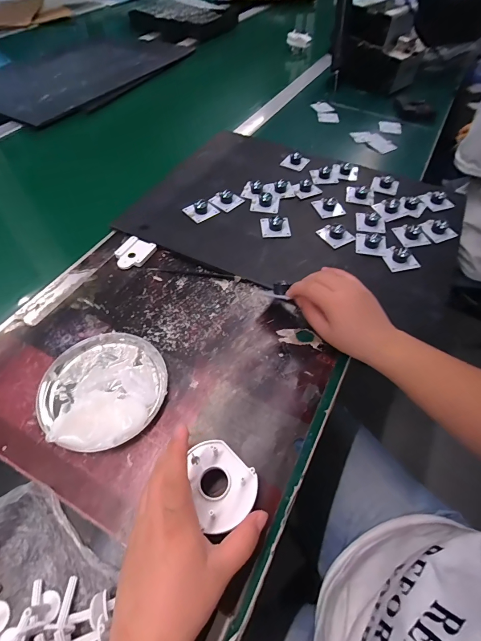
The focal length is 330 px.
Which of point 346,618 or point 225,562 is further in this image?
point 346,618

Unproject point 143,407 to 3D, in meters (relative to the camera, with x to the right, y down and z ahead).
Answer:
(-0.099, 0.089, 0.337)

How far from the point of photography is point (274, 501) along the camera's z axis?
0.973 ft

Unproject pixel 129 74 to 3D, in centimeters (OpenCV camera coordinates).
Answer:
(-29.2, -65.1, 86.7)

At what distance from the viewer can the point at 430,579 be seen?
0.233 metres

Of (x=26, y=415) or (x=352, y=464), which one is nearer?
(x=26, y=415)

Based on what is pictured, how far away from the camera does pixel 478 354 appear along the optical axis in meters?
1.200

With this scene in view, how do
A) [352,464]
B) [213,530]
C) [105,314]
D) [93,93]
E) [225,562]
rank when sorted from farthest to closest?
[93,93]
[352,464]
[105,314]
[213,530]
[225,562]

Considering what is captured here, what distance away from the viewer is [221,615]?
0.253 metres

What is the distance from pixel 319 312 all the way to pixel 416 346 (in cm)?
10.8

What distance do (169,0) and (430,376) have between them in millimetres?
1518

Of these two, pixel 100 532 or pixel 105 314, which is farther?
pixel 105 314

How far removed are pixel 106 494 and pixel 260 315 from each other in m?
0.251

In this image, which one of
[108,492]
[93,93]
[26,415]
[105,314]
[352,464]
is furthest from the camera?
[93,93]

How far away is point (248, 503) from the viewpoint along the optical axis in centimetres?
27.2

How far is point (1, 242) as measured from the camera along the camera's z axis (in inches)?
30.34

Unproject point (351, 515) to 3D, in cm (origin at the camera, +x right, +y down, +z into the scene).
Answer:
(15.8, 27.7, 46.6)

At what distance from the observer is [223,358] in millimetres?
380

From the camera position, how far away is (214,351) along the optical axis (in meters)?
0.384

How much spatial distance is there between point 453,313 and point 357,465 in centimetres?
87.1

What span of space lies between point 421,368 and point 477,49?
1150 millimetres

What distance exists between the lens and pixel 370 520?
446 mm

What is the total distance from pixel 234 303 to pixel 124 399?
0.579 ft
